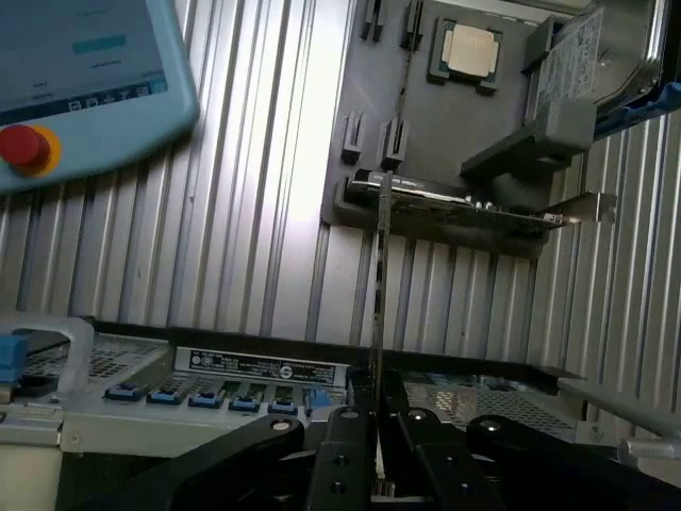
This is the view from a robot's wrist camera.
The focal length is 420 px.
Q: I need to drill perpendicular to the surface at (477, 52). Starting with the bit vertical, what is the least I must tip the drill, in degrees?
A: 1°.
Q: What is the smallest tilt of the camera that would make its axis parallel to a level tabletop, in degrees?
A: 83°.
